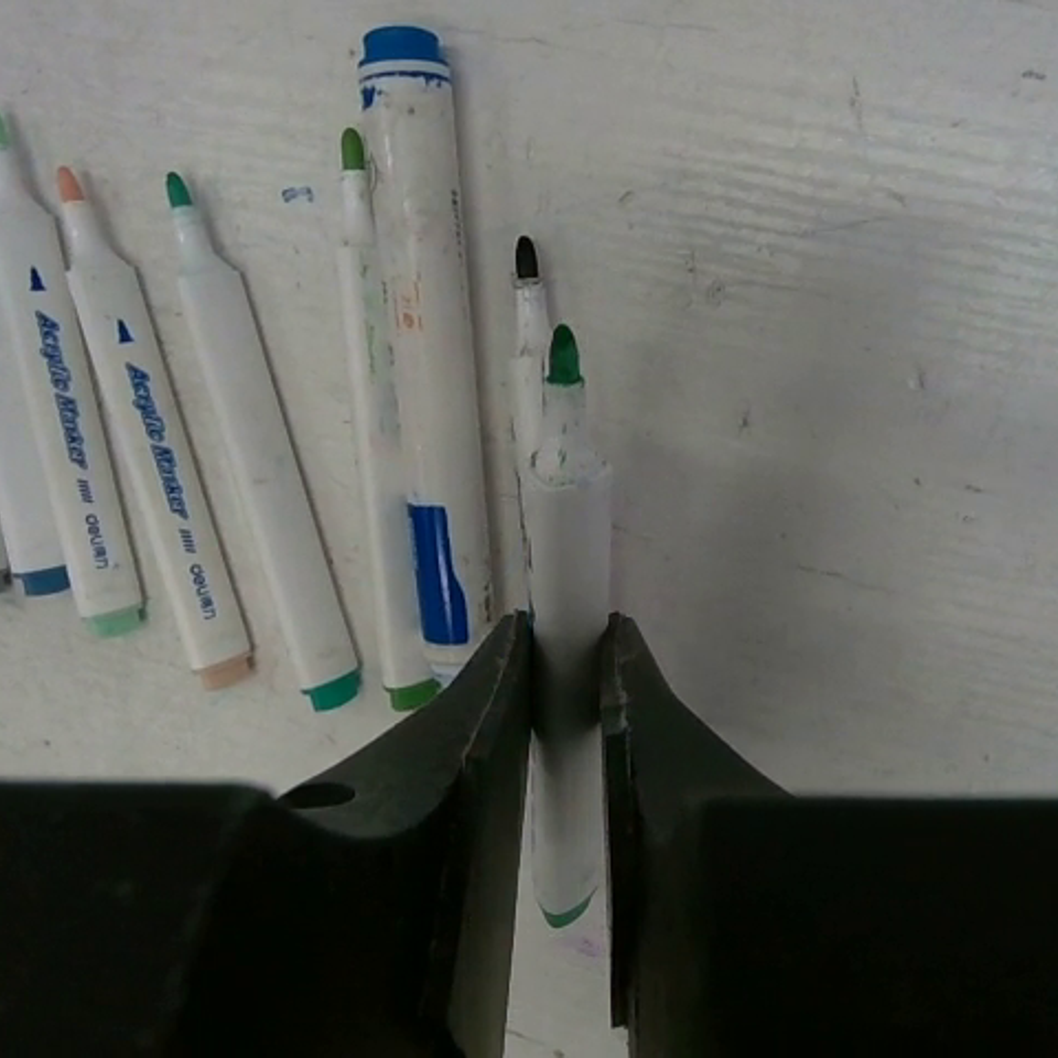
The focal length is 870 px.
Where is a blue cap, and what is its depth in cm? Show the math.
Pixel: (393, 42)
Edges: (364, 45), (439, 45)
Size in pixels = 439 - 364 = 75 px
Real size ≈ 1.2 cm
Depth = focal length × real size / size in pixels = 870 × 1.2 / 75 = 13.9 cm
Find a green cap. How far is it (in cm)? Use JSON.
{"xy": [117, 622], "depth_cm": 19.7}
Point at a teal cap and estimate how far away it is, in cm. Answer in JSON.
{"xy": [329, 695], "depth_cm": 18.4}
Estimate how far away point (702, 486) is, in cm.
16.1
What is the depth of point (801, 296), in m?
0.147
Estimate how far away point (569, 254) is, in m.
0.155
